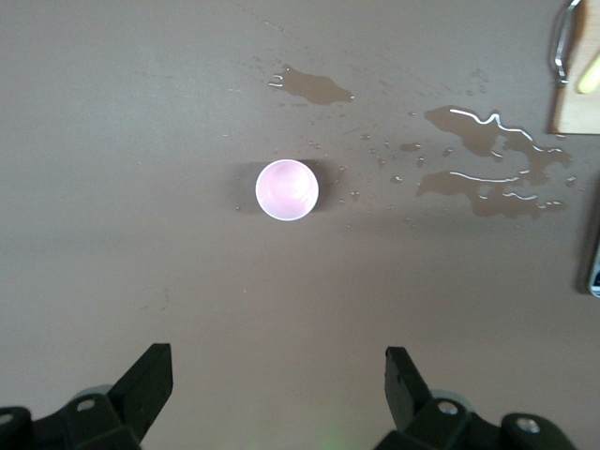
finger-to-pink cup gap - 347mm.
